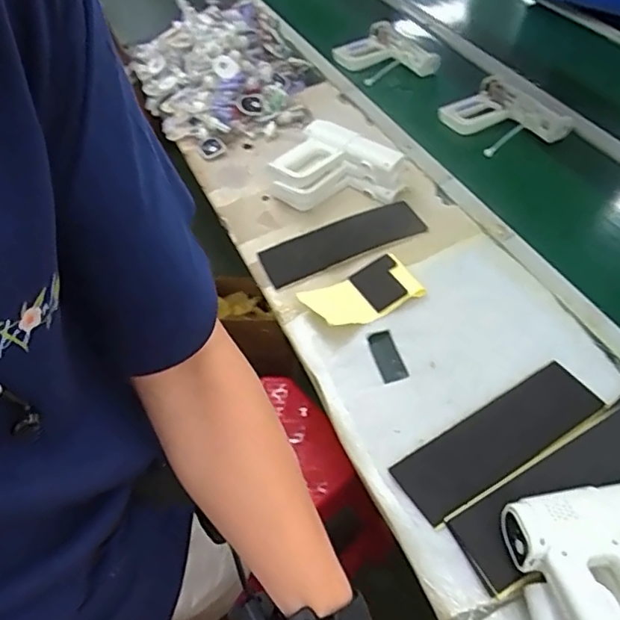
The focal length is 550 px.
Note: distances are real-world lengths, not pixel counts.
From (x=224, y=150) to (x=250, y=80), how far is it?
0.19 meters

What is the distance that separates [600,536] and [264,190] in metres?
0.83

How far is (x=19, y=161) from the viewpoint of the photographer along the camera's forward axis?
0.714 ft

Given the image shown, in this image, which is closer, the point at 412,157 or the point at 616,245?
the point at 616,245

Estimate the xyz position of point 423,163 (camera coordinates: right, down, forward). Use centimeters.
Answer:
(24.1, -31.0, 115.4)

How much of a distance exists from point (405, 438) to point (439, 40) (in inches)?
46.10

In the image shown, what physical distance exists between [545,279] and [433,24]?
1018 mm

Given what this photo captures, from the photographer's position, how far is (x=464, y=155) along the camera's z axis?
44.97 inches

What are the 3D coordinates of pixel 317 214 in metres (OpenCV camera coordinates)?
(0.016, -0.193, 1.101)

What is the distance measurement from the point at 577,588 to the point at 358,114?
106.3 centimetres

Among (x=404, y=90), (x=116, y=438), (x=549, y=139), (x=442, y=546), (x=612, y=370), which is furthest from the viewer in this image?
(x=404, y=90)

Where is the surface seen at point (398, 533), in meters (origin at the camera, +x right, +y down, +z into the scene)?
(0.110, 0.279, 0.682)

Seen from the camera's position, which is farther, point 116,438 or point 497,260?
point 497,260

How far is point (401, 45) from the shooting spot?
4.774 ft

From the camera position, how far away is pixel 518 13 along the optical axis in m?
1.68

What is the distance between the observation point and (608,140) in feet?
3.88

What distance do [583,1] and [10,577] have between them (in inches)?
69.98

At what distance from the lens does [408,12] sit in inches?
66.96

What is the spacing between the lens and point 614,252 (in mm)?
1031

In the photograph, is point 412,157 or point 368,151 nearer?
point 368,151

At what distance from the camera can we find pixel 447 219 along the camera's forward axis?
3.416 feet

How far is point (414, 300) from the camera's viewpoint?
928 mm

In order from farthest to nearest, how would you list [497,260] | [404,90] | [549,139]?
[404,90] > [549,139] > [497,260]
